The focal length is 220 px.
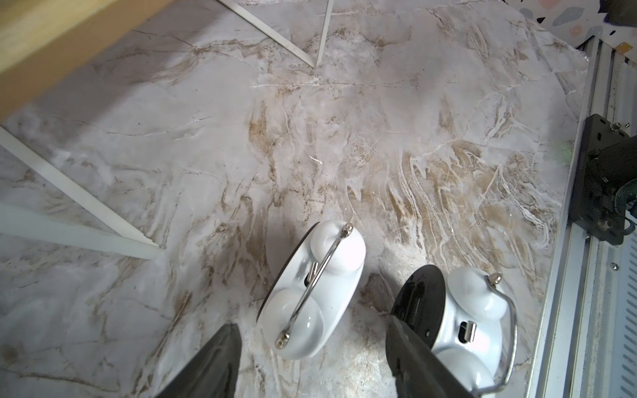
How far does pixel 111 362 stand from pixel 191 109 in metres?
0.23

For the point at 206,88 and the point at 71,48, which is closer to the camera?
the point at 71,48

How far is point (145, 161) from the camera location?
225 mm

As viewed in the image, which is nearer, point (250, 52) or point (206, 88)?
point (206, 88)

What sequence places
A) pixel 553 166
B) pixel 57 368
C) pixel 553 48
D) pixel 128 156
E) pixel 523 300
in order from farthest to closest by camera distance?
pixel 553 48, pixel 553 166, pixel 523 300, pixel 128 156, pixel 57 368

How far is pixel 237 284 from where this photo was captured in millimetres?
208

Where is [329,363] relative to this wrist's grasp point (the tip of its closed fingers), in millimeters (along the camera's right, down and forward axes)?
(13, 83, 108)

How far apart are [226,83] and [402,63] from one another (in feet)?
0.81

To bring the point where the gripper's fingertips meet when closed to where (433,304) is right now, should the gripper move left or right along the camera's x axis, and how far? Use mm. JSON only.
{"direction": "right", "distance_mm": 85}

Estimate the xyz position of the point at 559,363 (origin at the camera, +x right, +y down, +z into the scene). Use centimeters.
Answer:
(26.6, 15.8, 24.1)

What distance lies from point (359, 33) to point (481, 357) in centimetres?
37.8

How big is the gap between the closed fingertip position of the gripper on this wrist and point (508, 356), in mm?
130

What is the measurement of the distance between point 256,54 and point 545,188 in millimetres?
425

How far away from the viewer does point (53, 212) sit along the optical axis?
0.20m

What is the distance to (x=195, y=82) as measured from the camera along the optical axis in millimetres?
260

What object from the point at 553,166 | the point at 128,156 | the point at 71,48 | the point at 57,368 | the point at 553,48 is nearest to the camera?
the point at 71,48

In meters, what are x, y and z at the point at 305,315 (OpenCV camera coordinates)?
(-0.005, 0.056, 0.123)

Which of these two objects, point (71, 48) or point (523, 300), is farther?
point (523, 300)

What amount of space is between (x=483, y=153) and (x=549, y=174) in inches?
4.13

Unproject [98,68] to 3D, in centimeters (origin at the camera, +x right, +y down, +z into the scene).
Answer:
(-23.7, -14.3, 24.4)

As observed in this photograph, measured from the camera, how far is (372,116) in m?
0.29

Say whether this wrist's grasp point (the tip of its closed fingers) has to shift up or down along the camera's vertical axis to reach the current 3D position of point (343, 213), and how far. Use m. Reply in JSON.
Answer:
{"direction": "up", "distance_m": 0.044}

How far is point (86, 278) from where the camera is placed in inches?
7.45

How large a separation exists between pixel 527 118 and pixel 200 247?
1.576 feet

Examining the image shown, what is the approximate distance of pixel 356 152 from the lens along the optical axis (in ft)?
0.89

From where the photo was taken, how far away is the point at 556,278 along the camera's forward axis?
10.63 inches

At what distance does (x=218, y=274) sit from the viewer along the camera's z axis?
0.21 meters
